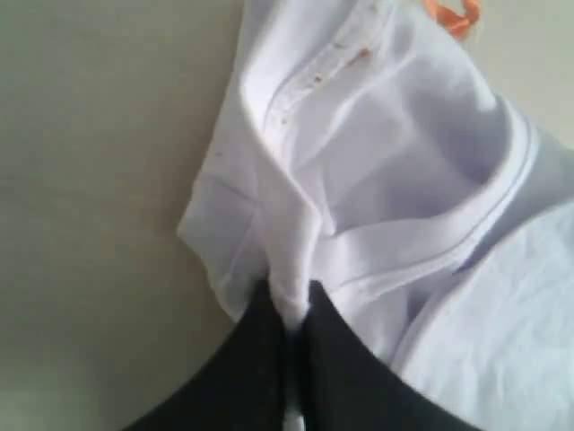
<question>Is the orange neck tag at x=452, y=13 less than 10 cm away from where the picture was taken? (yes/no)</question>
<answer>no</answer>
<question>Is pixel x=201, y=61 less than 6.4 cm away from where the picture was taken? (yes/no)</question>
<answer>no</answer>
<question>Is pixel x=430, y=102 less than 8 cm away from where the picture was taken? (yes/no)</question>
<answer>no</answer>
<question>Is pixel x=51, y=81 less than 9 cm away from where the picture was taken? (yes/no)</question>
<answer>no</answer>
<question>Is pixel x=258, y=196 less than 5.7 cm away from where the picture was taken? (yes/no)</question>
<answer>no</answer>
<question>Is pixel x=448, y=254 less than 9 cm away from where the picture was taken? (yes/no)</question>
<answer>no</answer>
